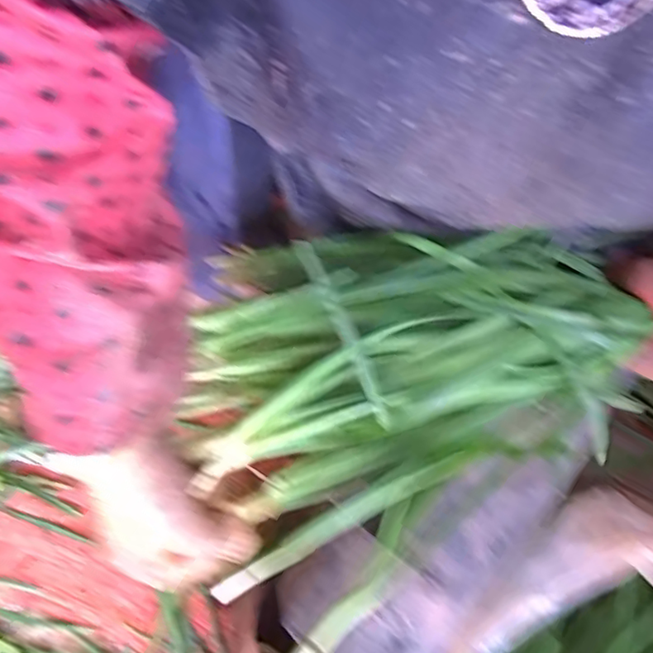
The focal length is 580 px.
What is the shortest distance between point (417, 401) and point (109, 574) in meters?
0.55

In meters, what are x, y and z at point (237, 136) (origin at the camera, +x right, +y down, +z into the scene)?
(-0.066, -0.141, 0.428)

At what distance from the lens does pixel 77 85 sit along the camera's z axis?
0.859 feet

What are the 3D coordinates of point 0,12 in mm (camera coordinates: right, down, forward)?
(-128, -123, 230)

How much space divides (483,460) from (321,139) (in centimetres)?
20.8

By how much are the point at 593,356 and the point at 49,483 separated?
2.069 feet

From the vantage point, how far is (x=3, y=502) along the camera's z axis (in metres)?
0.70

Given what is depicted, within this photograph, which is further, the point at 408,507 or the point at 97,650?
the point at 97,650

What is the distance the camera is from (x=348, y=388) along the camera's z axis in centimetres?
35.6

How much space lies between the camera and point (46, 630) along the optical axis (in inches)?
26.45

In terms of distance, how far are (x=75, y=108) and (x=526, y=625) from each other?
44.4 cm

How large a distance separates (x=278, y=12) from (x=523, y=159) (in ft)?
0.44

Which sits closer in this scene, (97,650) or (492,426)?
(492,426)

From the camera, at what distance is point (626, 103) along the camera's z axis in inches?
9.12

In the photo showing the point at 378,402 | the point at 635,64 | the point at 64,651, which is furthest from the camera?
the point at 64,651

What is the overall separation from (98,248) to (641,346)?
1.003 feet

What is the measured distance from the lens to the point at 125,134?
0.931 ft

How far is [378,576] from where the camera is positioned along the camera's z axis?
0.34 m

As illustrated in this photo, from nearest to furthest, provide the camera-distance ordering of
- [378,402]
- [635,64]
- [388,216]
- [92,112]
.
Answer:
[635,64]
[92,112]
[378,402]
[388,216]

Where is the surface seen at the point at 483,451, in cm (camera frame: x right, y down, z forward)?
(9.5, 7.5, 34.6)

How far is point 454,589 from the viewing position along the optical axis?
346 mm

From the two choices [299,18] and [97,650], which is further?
[97,650]

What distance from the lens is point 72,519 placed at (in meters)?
0.72
